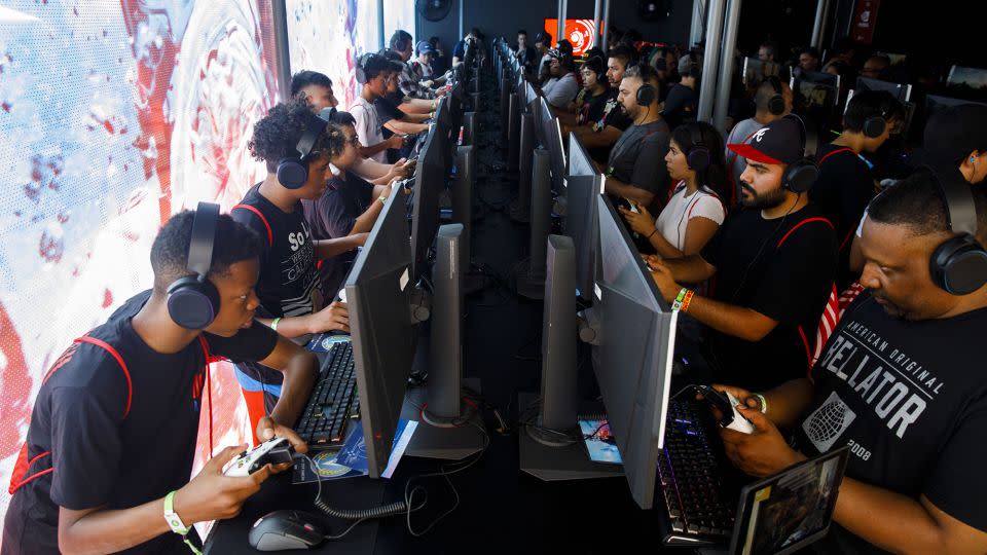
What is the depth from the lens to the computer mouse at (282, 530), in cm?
128.0
